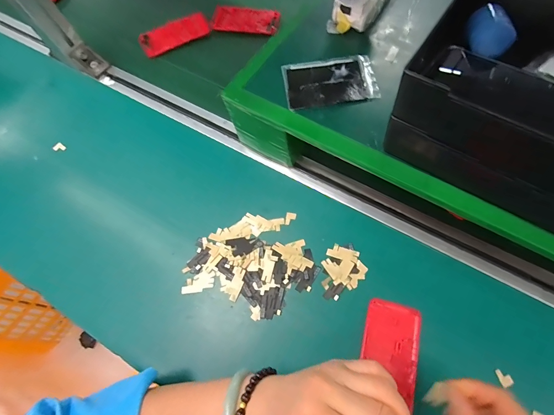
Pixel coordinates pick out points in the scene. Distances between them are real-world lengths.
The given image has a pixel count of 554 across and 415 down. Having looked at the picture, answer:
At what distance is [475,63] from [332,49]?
18.1 centimetres

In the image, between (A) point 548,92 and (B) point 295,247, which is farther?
(B) point 295,247

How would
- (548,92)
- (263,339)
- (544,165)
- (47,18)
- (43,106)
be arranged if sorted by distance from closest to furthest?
1. (548,92)
2. (544,165)
3. (263,339)
4. (47,18)
5. (43,106)

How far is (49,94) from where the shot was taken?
600 mm

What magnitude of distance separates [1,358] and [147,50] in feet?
3.011

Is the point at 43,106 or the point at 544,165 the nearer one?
the point at 544,165

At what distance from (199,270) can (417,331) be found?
0.279m

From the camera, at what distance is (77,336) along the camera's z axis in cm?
109.1

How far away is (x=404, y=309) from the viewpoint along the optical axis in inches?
14.22

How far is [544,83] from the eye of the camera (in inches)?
10.15

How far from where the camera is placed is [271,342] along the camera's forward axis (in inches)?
14.83

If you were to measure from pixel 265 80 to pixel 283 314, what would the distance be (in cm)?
28.8

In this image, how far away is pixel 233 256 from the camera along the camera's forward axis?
41.9 cm

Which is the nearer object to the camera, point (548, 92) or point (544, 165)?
point (548, 92)

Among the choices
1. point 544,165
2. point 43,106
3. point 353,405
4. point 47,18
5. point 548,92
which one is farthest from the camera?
point 43,106

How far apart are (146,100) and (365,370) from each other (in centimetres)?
51.9

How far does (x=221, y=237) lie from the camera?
0.434 meters

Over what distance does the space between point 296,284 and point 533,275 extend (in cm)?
32.0

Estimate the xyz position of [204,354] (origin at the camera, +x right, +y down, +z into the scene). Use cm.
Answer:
(-8.4, 17.3, 38.5)

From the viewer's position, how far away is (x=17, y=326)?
944mm

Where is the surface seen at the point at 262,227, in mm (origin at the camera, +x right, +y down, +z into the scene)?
(-18, 28, 434)

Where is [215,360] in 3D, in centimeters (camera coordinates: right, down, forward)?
(-6.9, 17.8, 37.7)

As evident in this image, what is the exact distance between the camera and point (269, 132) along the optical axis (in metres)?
0.415
